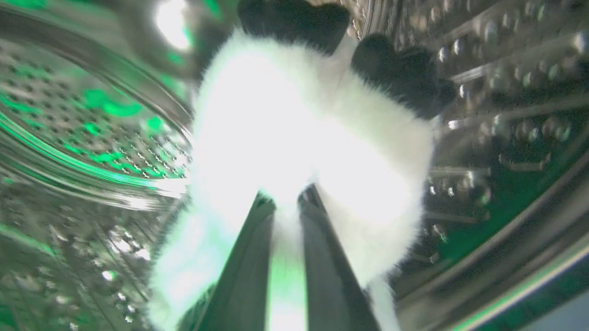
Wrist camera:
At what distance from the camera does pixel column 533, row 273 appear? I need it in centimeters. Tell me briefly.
Seen from the camera, pixel column 533, row 273 lies at a depth of 8.3 centimeters.
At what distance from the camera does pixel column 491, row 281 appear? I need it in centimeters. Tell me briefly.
Seen from the camera, pixel column 491, row 281 lies at a depth of 9.5 centimeters.
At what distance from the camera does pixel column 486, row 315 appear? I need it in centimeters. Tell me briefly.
Seen from the camera, pixel column 486, row 315 lies at a depth of 8.9 centimeters.
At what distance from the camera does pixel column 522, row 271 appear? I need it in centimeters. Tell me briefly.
Seen from the camera, pixel column 522, row 271 lies at a depth of 8.7 centimeters.
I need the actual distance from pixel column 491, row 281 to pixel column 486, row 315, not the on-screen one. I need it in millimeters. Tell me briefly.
The real-world distance between pixel column 491, row 281 and pixel column 486, row 315 is approximately 15 millimeters.
